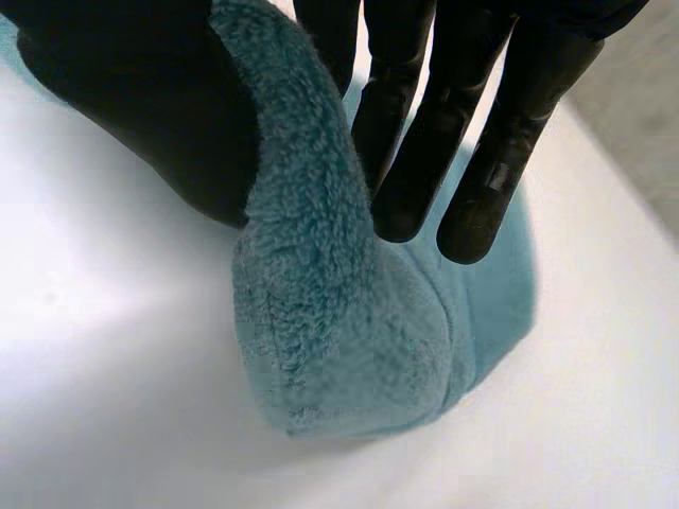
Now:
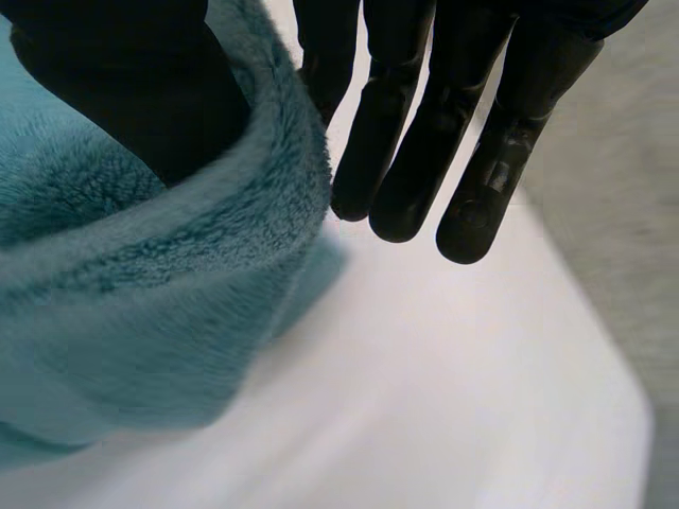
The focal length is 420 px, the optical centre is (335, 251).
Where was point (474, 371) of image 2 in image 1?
[582, 374]
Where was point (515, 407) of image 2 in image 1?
[625, 412]
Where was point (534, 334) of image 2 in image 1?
[641, 345]
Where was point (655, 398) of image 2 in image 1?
out of view
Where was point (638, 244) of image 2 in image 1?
out of view
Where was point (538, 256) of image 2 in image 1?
[642, 270]
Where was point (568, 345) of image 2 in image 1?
out of view
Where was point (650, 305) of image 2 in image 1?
out of view
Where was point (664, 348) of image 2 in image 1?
out of view
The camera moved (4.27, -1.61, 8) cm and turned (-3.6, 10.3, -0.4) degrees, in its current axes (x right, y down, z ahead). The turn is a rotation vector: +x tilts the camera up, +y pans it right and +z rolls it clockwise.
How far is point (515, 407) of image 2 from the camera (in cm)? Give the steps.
Same point in image 1: (625, 412)
Lens distortion: small
Corrected for the turn = (625, 412) rotated by (3.6, -10.3, 0.4) degrees = (520, 370)
Parallax in y = 370 - 407 = -37 px
Pixels from centre = 370 - 251 = 119 px
Depth = (focal length * move down - pixels from centre * move ahead) / parallax = (420 * (-1.61) - 119 * 8) / (-37) = (-676.2 - 952) / (-37) = -1628.2 / (-37) = 44.0 cm
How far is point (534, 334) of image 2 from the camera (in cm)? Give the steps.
Same point in image 1: (641, 345)
Lens distortion: small
Corrected for the turn = (641, 345) rotated by (3.6, -10.3, 0.4) degrees = (535, 311)
Parallax in y = 311 - 334 = -23 px
Pixels from centre = 311 - 251 = 60 px
Depth = (focal length * move down - pixels from centre * move ahead) / parallax = (420 * (-1.61) - 60 * 8) / (-23) = (-676.2 - 480) / (-23) = -1156.2 / (-23) = 50.3 cm
